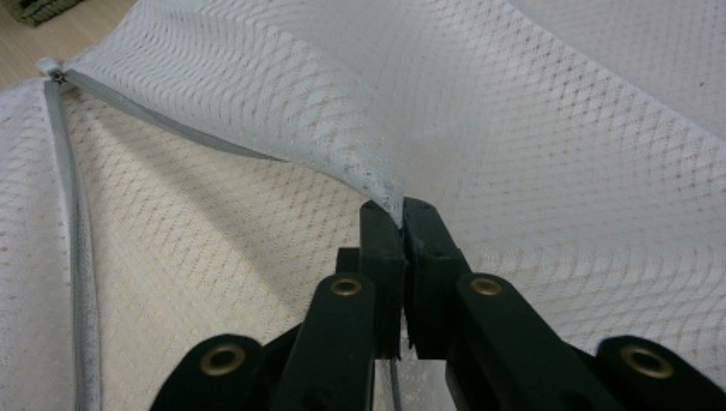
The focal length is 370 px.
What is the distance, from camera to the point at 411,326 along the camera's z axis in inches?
3.22

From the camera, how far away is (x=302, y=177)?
6.94 inches

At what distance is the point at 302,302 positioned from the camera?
163 millimetres

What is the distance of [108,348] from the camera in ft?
0.500

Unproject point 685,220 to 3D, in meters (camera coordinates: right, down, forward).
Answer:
(0.148, 0.007, 0.169)

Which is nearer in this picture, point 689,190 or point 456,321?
point 456,321

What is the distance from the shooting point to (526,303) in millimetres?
66

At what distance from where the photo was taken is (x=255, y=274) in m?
0.167

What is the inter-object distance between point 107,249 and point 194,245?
4.1cm

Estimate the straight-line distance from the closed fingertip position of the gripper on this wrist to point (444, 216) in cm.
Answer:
6.4

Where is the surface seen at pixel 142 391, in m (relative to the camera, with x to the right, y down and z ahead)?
(-0.091, 0.077, 0.152)

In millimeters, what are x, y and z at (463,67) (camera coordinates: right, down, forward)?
(55, -75, 202)

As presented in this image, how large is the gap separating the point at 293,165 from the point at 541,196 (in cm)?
12.0

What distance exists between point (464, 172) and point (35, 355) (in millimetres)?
195

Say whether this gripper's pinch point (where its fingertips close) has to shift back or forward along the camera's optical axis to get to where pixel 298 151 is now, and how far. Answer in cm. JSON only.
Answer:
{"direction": "forward", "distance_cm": 2.6}

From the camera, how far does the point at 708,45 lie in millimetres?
216

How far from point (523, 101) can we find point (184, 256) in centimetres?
18.5

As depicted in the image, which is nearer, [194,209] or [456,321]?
[456,321]

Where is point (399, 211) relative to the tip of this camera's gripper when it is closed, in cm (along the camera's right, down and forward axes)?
(0.1, -0.5, -1.1)

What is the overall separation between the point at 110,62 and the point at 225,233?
4.57 inches

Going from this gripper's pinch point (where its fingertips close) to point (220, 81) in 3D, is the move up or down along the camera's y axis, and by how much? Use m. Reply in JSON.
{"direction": "up", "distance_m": 0.062}

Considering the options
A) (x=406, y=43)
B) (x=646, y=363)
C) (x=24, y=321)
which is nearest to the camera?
(x=646, y=363)

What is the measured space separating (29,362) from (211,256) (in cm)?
7.6

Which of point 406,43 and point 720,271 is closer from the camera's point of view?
point 720,271

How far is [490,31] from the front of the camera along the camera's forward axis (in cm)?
20.4

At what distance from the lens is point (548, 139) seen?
0.191m

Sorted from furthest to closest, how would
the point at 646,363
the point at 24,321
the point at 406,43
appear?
the point at 406,43
the point at 24,321
the point at 646,363
